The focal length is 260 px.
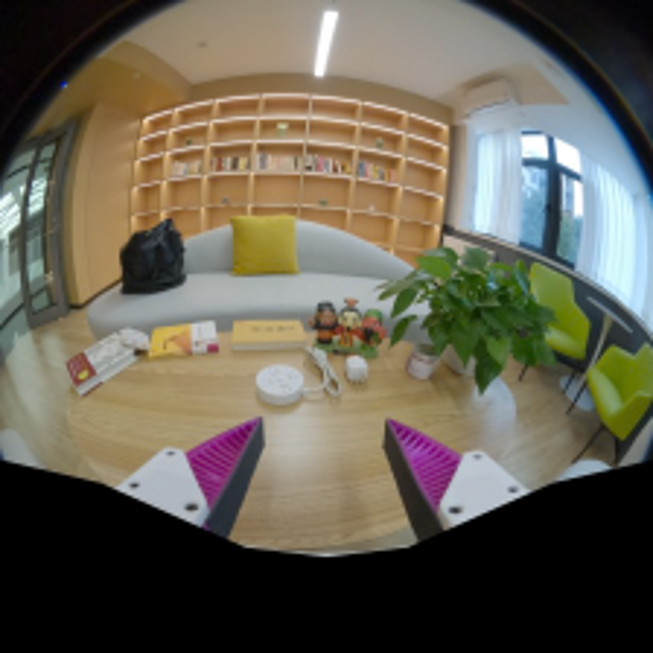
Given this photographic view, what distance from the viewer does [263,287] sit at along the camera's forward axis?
1248mm

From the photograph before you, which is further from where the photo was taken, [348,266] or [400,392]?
[348,266]

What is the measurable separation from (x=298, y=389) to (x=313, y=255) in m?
1.195

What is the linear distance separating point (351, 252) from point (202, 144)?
7.619 feet

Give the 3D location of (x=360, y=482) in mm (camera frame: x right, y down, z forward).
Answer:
(52, 244, 341)

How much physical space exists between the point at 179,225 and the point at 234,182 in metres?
0.866

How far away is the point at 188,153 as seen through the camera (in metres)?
2.109

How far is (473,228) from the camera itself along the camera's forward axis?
2.639 m

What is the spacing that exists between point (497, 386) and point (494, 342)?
0.931ft

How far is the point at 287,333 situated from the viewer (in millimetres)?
697

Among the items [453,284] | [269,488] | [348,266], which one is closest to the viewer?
[269,488]

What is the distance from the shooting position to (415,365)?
0.596 meters

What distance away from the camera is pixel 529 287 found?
1.421 feet

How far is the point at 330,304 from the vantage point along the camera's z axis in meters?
0.671

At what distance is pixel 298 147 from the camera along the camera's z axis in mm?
2352

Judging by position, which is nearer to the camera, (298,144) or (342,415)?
(342,415)

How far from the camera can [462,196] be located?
248.0 centimetres

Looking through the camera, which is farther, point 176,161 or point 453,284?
point 176,161

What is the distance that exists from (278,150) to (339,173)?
0.760 metres

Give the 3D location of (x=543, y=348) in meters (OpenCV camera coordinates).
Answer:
(0.488, 0.051, 0.411)

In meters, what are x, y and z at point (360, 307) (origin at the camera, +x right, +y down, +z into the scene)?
(0.146, -0.080, 1.119)

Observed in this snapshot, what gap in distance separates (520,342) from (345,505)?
503 millimetres

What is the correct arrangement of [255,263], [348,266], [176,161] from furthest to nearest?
[176,161] → [348,266] → [255,263]
